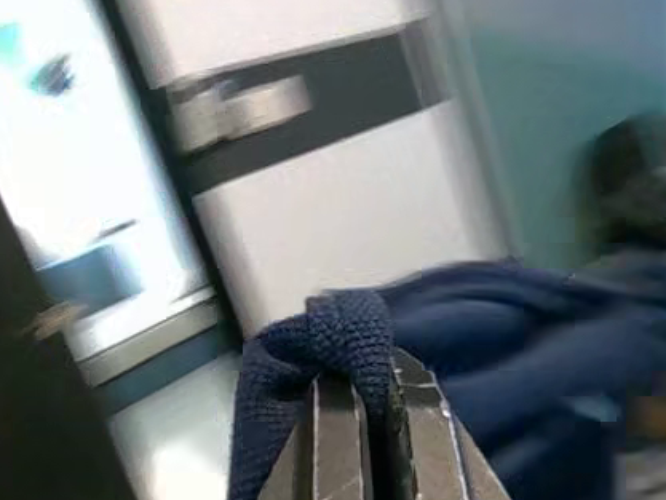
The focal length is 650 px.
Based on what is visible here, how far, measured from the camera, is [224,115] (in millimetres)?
1133

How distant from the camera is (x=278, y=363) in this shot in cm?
10.6

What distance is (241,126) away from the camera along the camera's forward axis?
1.148 m

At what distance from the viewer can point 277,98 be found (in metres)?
1.190

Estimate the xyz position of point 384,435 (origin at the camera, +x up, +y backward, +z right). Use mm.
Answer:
(-25, -87, 7)

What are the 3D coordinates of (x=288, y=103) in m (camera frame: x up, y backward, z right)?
(0.269, -1.201, -0.082)

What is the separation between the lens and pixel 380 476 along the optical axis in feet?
0.269

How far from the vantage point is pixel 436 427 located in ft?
0.267

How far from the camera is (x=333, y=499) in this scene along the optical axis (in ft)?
0.232

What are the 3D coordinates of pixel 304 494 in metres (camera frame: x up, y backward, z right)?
(-0.028, -0.072, -0.003)

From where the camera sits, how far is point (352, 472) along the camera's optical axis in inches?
2.92

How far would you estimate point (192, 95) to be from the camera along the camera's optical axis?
110.9cm
